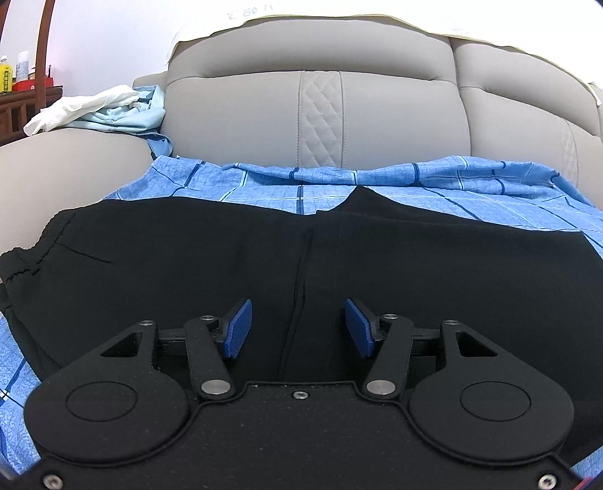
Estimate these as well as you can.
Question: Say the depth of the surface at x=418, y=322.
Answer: 14.8 centimetres

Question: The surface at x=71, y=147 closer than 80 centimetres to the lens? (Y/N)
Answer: Y

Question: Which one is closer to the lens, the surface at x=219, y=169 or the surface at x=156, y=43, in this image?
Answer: the surface at x=219, y=169

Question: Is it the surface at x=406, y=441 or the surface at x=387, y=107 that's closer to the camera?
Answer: the surface at x=406, y=441

